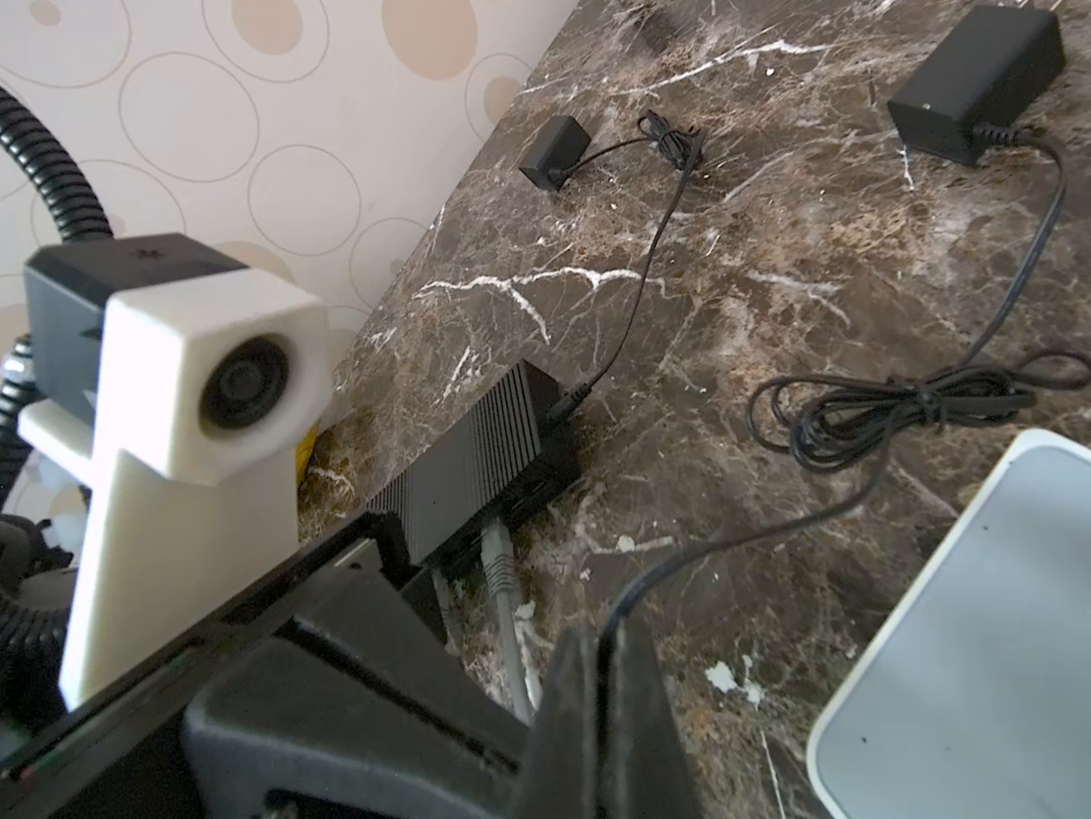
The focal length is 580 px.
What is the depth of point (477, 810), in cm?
10.1
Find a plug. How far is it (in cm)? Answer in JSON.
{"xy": [992, 67], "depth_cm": 20.9}
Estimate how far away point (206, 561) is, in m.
0.13
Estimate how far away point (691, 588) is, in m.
0.21
